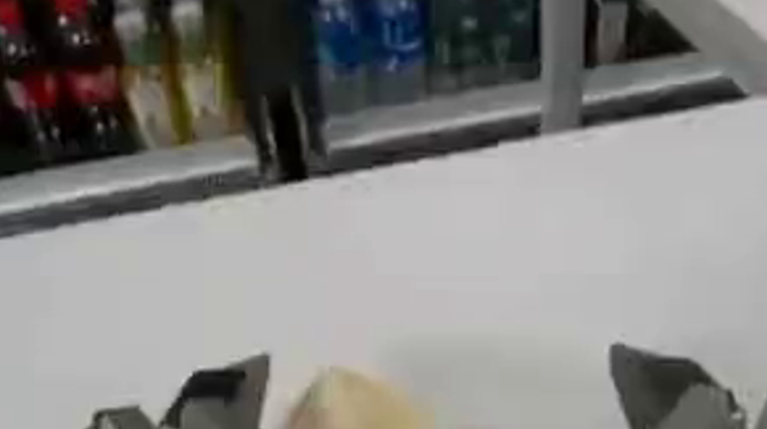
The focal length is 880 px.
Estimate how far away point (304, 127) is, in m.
1.102
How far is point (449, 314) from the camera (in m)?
0.300
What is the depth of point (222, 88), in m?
1.132
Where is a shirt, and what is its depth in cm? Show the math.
Position in the image: (349, 409)
Opposite edges: (291, 409), (423, 409)
Span in the image = 423 - 291 = 132 px
Physical span: about 3.9 cm
Depth = focal length * physical span / span in the image = 880 * 3.9 / 132 = 26.0 cm
